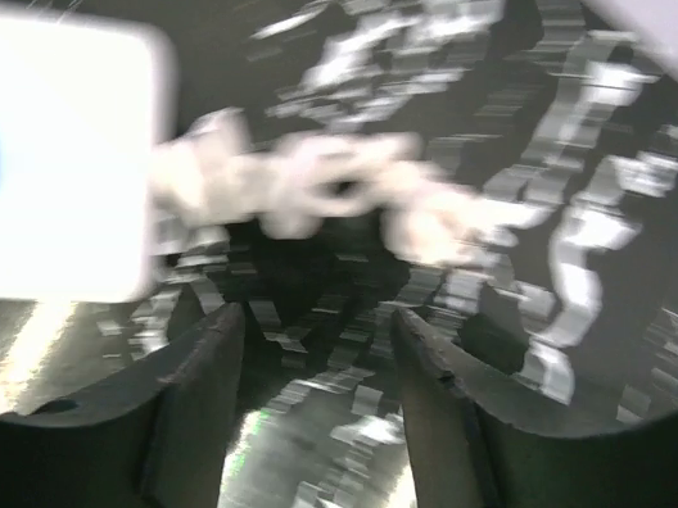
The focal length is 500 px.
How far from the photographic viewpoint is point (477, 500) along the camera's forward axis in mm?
65

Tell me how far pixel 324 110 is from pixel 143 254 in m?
0.082

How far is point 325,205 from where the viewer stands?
0.174 meters

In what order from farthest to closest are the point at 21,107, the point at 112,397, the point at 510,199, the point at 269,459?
the point at 510,199 > the point at 269,459 > the point at 21,107 > the point at 112,397

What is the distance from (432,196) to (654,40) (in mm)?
129

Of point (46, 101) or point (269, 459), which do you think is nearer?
point (46, 101)

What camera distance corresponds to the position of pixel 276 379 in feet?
0.600

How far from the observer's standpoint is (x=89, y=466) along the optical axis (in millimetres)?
51

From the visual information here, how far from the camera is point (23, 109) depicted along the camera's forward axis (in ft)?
0.501

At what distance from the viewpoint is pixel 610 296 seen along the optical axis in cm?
21.7

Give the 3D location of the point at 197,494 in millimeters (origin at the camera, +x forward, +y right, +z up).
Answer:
(97, -28, -48)

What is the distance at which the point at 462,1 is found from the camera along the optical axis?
197 mm

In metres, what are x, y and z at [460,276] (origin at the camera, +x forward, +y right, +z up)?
(0.200, 0.048, -0.009)

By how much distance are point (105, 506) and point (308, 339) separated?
128 millimetres

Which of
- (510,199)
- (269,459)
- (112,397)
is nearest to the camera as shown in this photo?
(112,397)

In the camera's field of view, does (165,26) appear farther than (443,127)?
No

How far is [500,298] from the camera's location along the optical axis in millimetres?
204

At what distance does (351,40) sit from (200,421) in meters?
0.147

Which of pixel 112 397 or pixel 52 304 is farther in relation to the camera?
pixel 52 304

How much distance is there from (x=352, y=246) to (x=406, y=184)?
0.101ft

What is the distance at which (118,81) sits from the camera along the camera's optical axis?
163mm

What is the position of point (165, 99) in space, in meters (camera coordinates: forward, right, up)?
(0.171, -0.060, 0.053)

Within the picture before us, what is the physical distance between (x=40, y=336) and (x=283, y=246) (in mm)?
87
